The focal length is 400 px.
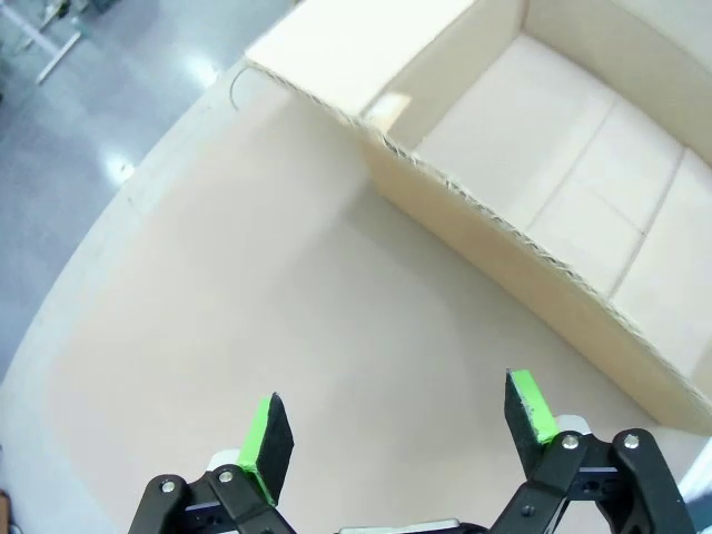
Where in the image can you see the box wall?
(502, 228)

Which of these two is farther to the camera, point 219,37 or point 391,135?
point 219,37

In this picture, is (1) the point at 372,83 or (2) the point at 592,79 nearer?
(1) the point at 372,83

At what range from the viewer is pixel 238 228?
1.247 ft

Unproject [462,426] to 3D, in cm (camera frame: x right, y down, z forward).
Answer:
(9.0, 12.8, 30.9)

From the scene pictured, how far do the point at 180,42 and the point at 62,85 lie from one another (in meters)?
1.00

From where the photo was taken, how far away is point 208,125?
153.2cm

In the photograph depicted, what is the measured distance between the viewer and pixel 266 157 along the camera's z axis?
0.39 meters

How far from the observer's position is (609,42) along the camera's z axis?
284 millimetres

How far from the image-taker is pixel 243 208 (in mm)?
383

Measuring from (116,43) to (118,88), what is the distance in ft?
1.48

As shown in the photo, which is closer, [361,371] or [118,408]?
[361,371]

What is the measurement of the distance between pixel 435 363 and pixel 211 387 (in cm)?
20.8

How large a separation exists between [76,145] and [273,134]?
1991 mm

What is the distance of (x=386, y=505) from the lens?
307mm

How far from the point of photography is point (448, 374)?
0.32m

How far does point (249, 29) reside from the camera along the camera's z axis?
1624 mm

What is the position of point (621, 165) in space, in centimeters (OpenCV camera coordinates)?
(25.8, -10.2, 31.9)
